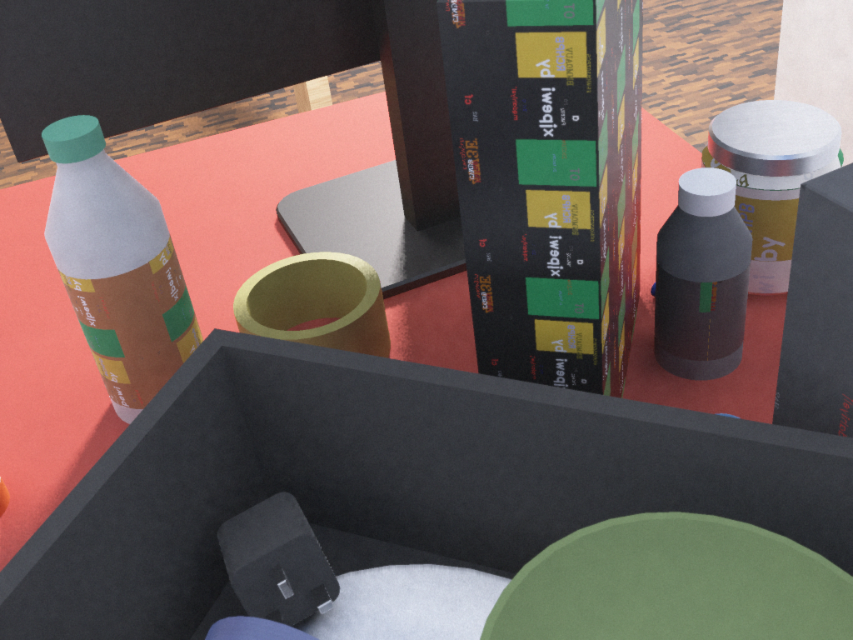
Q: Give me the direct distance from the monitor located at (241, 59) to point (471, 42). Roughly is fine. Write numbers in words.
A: three hundred two millimetres
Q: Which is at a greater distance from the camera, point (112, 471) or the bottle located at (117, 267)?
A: the bottle located at (117, 267)
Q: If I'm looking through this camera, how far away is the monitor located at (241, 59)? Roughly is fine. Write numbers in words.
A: six hundred fifty-three millimetres
